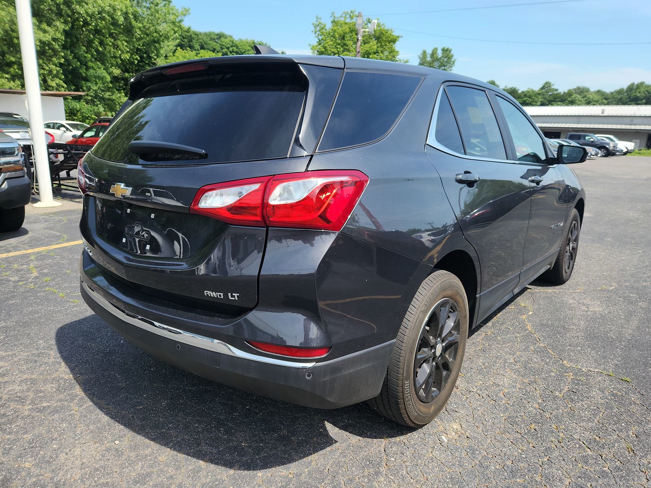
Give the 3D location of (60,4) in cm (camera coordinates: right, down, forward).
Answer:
(-1467, -1329, 2670)

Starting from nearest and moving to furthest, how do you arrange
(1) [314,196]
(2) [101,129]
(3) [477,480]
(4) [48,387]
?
(1) [314,196] < (3) [477,480] < (4) [48,387] < (2) [101,129]

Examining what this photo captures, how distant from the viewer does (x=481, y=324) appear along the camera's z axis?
12.4 ft

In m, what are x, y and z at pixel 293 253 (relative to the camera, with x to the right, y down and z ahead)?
(-0.12, 0.04, 1.77)

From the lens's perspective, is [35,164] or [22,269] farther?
[35,164]

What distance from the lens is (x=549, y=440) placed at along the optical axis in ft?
7.81

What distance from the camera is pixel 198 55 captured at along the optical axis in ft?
206

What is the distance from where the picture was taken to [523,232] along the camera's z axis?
11.0ft

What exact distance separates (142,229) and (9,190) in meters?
4.29

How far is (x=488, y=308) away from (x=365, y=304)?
1448 millimetres

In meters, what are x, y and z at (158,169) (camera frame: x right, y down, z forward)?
(-0.71, -0.32, 2.06)

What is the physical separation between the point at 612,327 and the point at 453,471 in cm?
239

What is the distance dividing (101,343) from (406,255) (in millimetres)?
2283

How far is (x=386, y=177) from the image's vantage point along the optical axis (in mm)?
2023

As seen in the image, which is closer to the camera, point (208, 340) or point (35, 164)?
point (208, 340)

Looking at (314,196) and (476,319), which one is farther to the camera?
(476,319)

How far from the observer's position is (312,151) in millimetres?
1848

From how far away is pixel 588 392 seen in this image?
9.29ft

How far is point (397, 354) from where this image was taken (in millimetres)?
2121

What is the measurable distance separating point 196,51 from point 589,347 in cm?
8185

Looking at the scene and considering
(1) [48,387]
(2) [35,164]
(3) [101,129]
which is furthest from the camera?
(3) [101,129]

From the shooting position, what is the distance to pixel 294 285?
5.78 ft

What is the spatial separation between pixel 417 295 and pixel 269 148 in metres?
0.94
